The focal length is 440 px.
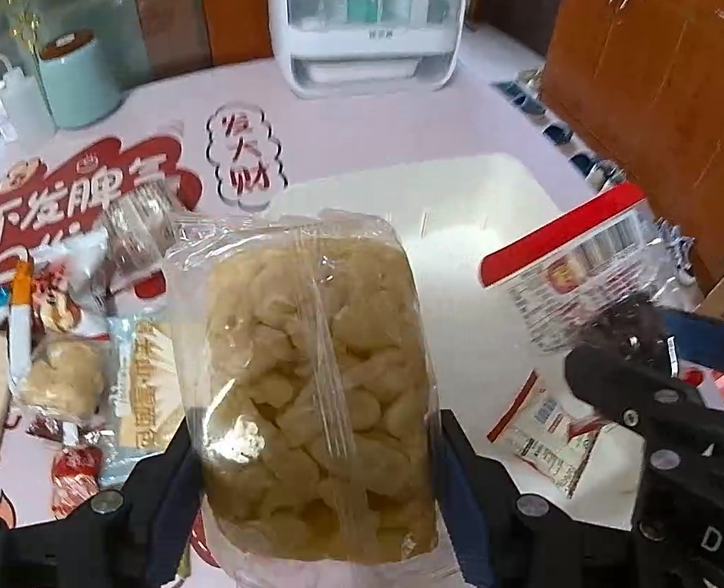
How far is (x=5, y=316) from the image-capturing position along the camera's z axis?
0.321 meters

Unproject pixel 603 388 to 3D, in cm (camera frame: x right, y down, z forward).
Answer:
(7.4, 2.8, 11.7)

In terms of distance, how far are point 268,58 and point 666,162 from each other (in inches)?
64.81

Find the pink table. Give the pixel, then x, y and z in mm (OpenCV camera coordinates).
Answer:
(389, 125), at (39, -218, 538)

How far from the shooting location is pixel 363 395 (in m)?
0.102

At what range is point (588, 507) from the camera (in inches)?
10.72

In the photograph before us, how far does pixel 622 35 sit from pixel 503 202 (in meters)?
1.754

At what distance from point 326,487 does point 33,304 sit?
34.2cm

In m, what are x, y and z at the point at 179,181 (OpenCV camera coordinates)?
(-0.204, -0.130, 0.456)

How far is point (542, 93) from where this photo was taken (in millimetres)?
2040

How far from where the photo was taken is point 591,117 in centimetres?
177.4

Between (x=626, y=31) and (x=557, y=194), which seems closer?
(x=557, y=194)

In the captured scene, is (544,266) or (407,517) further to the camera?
(544,266)

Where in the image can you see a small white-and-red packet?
(546, 438)

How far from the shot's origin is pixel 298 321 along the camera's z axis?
0.339ft

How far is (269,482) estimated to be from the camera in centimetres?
9.4

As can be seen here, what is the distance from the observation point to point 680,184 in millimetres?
1411

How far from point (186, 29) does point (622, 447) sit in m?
0.801
